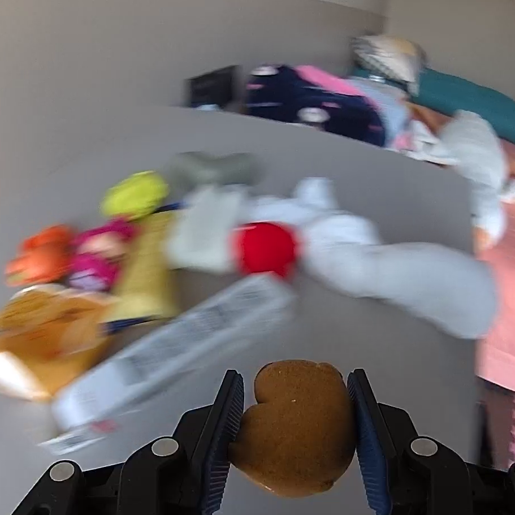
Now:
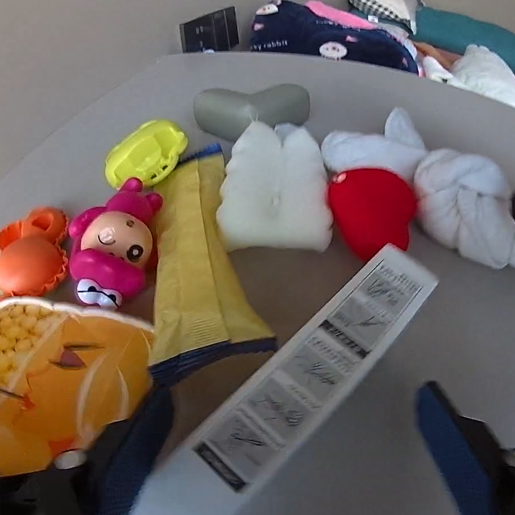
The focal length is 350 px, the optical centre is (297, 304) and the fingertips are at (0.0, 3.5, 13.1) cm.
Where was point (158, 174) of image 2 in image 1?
[138, 212]
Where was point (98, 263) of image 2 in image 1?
[86, 264]
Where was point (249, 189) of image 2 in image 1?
[188, 230]
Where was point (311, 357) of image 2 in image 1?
[191, 325]
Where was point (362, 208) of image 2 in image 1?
[258, 248]
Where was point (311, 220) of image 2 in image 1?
[223, 254]
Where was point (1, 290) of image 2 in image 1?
[23, 278]
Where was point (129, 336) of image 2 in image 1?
[97, 309]
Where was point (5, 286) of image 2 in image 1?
[26, 276]
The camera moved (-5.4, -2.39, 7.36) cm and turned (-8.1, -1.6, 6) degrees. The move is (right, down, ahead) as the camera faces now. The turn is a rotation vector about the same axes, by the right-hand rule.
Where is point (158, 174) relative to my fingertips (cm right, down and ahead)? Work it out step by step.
Match in image 1: (138, 212)
Lens distortion: too large to triangulate
Estimated depth ≈ 17.7 cm
Right of the camera ≈ -7.9 cm
Down from the camera ≈ -7.4 cm
From the fingertips = (right, down, depth) − fingertips = (-7.9, -7.4, 17.7) − (0.0, 3.5, 13.1) = (-7.9, -10.9, 4.6) cm
Between the fingers? no
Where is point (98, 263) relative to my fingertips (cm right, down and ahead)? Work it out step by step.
Match in image 1: (86, 264)
Lens distortion: large, but it mostly cancels out here
With the camera's turn undone = (86, 264) rotated by (8.1, 1.6, -6) degrees = (89, 236)
Shift in y = 236 − 263 = -27 px
Pixels from centre = 236 − 304 = -68 px
Depth = (focal length × move down − pixels from centre × move ahead) / shift = (350 × (-2.39) − (-68) × 7.36) / (-27) = (-836.5 − (-500.48)) / (-27) = -336.02 / (-27) = 12.4 cm
Right of the camera ≈ -8.1 cm
Down from the camera ≈ -1.6 cm
From the fingertips = (right, down, depth) − fingertips = (-8.1, -1.6, 12.4) − (0.0, 3.5, 13.1) = (-8.1, -5.1, -0.7) cm
Between the fingers? no
